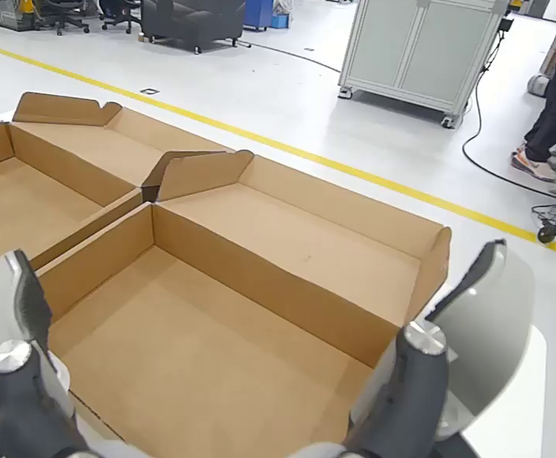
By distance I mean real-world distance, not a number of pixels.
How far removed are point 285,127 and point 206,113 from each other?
0.515 metres

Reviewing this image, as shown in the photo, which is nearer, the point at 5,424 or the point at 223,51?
the point at 5,424

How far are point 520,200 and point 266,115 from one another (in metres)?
1.501

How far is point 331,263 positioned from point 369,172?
1.647m

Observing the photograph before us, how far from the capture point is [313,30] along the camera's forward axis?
4.897 metres

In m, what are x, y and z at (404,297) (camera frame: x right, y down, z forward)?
(0.135, 0.074, 0.419)

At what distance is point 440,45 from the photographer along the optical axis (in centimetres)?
236.3

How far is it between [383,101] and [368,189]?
1408 mm

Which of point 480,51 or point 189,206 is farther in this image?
point 480,51

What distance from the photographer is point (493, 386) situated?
0.090 metres

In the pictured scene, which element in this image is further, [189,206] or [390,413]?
[189,206]

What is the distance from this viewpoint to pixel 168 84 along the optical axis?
2.673 m

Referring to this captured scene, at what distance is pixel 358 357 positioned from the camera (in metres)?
0.397

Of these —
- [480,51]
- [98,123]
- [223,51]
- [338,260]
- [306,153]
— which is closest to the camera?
[338,260]

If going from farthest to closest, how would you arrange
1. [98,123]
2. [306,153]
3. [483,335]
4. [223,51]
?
[223,51]
[306,153]
[98,123]
[483,335]

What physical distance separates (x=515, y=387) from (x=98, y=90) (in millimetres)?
2757

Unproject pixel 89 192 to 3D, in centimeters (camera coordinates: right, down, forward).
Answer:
(-28.2, -5.4, 52.5)

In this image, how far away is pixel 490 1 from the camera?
215.2 centimetres

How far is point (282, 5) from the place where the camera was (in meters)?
4.667

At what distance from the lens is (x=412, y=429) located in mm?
73

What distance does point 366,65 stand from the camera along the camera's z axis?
259.9 cm

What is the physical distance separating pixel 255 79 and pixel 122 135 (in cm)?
249.0

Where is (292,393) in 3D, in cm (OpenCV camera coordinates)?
(1.2, 15.7, 35.8)
